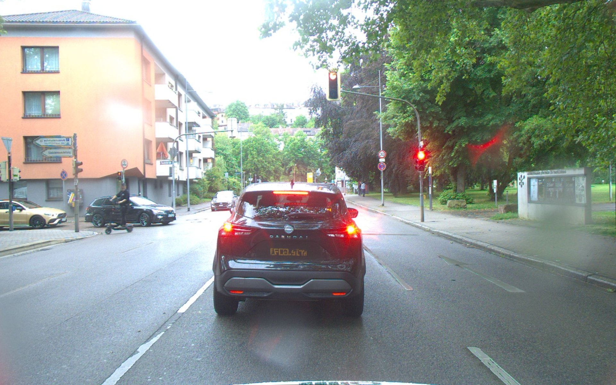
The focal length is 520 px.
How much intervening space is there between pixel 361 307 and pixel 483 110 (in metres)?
29.8

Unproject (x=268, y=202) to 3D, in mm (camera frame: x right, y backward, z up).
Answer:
(-491, -5716, -134)

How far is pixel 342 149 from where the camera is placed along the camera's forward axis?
60139 mm

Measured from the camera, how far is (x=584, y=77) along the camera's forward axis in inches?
584

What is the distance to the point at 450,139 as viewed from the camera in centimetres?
3433

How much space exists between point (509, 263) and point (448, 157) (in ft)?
80.5

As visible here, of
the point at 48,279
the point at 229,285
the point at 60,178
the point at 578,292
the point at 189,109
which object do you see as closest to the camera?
the point at 229,285

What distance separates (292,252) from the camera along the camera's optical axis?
18.7 feet

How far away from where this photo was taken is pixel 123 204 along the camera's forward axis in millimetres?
20587

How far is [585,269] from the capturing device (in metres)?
9.44

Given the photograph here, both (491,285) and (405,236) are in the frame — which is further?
(405,236)

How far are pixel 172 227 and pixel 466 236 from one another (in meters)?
12.5

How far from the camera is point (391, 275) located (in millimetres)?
9544

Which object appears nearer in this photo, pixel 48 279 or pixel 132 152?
pixel 48 279

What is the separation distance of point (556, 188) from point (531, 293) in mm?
12118

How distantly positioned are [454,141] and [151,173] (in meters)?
21.5

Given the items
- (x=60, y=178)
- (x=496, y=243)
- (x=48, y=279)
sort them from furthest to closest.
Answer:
(x=60, y=178) → (x=496, y=243) → (x=48, y=279)

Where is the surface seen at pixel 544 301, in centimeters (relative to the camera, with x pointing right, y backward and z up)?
(329, -735, -152)

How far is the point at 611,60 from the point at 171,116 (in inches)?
1426

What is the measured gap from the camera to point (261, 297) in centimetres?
561

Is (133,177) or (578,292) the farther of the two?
(133,177)

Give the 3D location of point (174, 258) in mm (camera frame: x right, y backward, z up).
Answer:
(-3153, -11801, -1506)

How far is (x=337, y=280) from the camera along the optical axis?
5685mm
